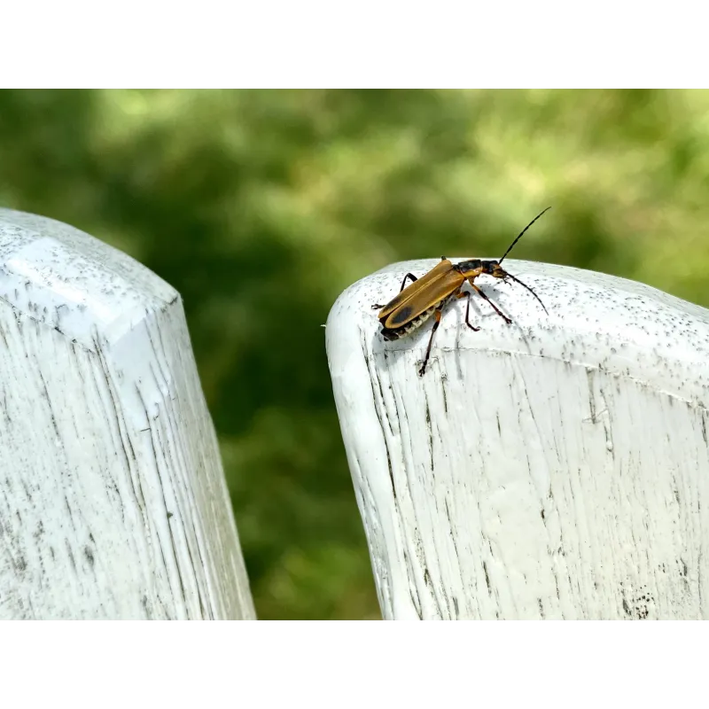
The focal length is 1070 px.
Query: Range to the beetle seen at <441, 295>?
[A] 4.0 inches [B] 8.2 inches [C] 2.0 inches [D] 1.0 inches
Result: [A]
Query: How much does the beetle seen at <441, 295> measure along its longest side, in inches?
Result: 0.8 inches
